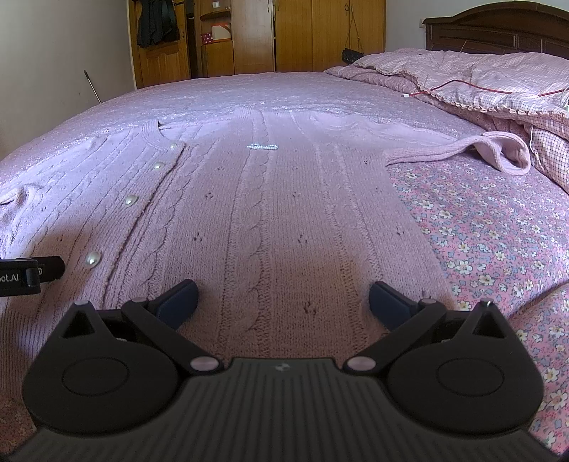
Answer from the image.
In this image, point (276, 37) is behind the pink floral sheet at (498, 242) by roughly 212 cm.
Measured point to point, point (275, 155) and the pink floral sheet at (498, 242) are 24 cm apart.
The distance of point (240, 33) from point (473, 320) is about 299 cm.
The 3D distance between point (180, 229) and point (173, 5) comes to 343 cm.
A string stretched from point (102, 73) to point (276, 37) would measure 193 cm.
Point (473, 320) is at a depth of 6 cm.
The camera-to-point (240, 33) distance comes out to 225 cm.
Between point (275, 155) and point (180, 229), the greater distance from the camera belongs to point (275, 155).
